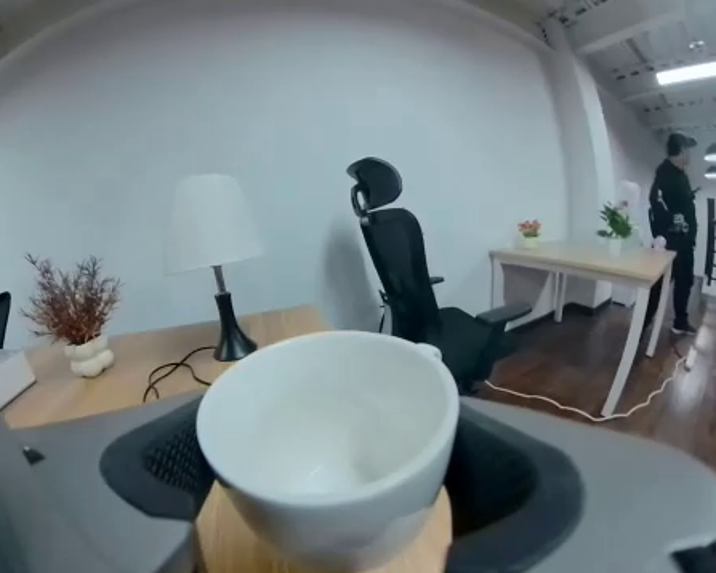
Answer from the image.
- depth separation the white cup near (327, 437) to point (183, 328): 512mm
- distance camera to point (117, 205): 807mm
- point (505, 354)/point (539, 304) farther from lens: Point (539, 304)
